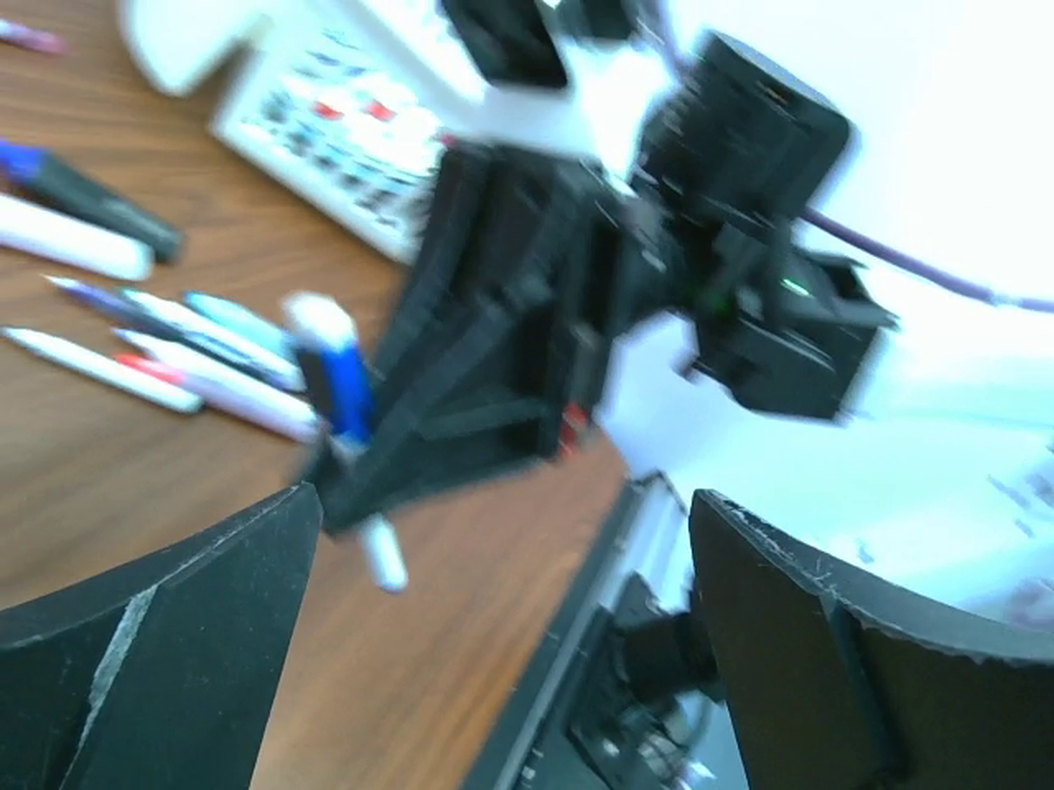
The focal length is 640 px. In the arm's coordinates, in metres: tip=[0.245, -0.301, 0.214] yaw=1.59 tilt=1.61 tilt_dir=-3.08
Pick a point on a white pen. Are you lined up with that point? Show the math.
White pen: at (228, 390)
Spot straight below the gripper: (119, 719)
Error right in the picture ~ -0.019 m (measured parallel to the ground, though from here the point appears right of the landing spot)
Error up in the picture ~ 0.157 m
Picture right, in the arm's axes = (cos(yaw), sin(yaw)) = (cos(1.59), sin(1.59)) = (-0.019, 1.000)
Picture up, in the arm's axes = (-sin(yaw), cos(yaw)) = (-1.000, -0.019)
Move = error right * picture right + error up * picture up = -0.019 * (-0.019, 1.000) + 0.157 * (-1.000, -0.019) = (-0.157, -0.022) m
Target = tip + move = (0.245, -0.301) + (-0.157, -0.022) = (0.088, -0.323) m
Length of the move = sqrt((-0.157)**2 + (-0.022)**2) = 0.159 m
Lined up (within 0.02 m)? 0.159 >= 0.02, so no
